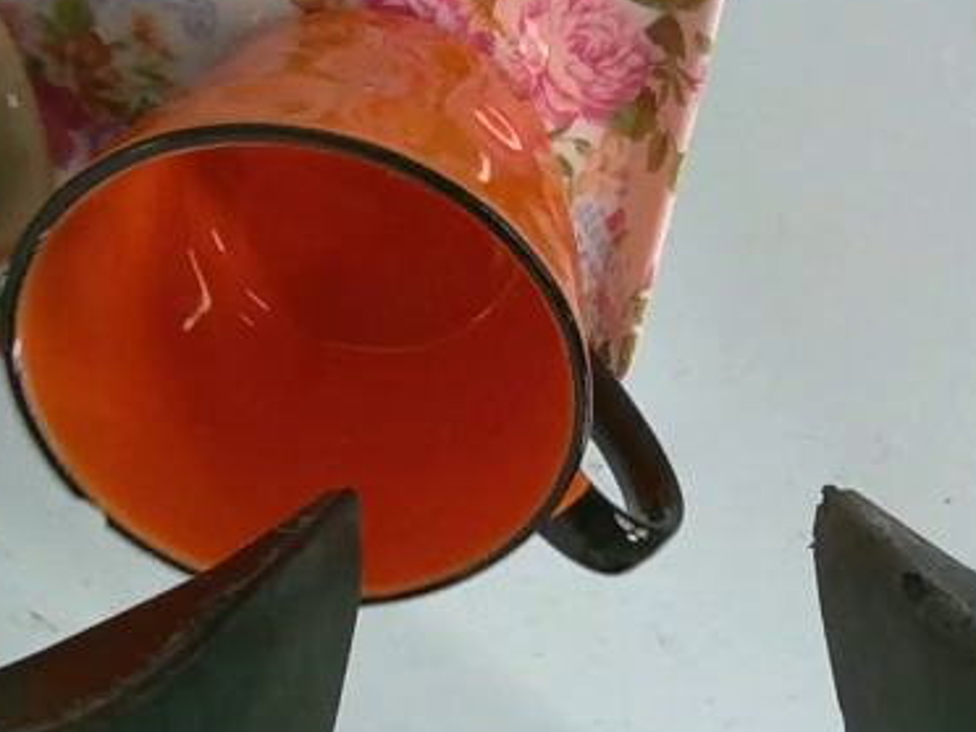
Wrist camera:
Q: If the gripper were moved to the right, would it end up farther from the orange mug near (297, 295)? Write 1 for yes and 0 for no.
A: 1
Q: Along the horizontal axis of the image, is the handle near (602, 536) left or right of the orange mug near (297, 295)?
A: Right.
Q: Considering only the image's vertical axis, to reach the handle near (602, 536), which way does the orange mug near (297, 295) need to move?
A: Down.
